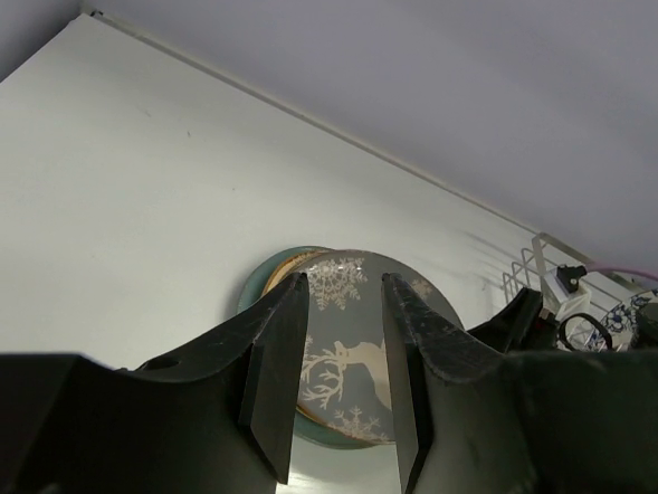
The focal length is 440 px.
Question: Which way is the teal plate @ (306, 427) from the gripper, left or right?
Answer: Left.

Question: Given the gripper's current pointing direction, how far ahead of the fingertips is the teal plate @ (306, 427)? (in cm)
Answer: 2.5 centimetres.

